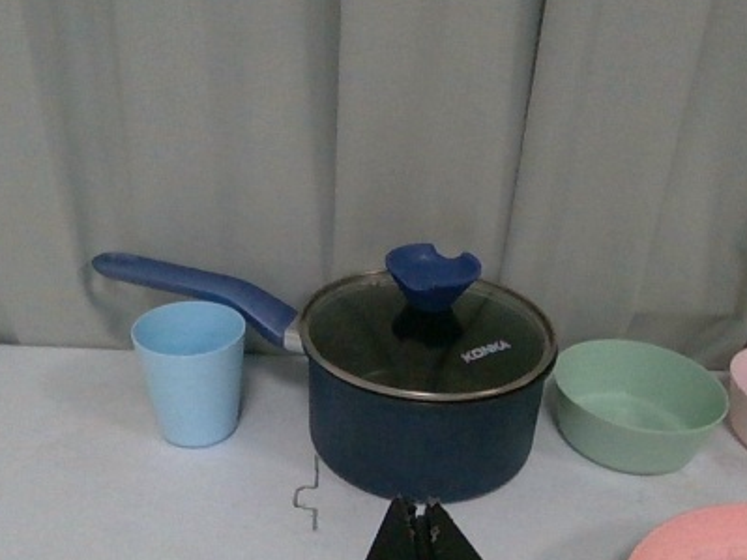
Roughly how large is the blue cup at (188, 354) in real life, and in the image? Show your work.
Physical span ~ 10.3 cm
Edge pixels: (188, 302), (188, 446)
Span in pixels = 446 - 302 = 144 px
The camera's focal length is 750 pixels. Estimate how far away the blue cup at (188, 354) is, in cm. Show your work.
Distance from the camera = focal length * physical span / span in pixels = 750 * 10.3 / 144 = 53.6 cm
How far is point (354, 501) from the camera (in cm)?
49.3
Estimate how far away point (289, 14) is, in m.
0.467
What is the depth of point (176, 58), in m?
0.482
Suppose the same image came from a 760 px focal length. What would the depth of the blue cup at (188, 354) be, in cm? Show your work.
Distance from the camera = focal length * physical span / span in pixels = 760 * 10.3 / 144 = 54.4 cm
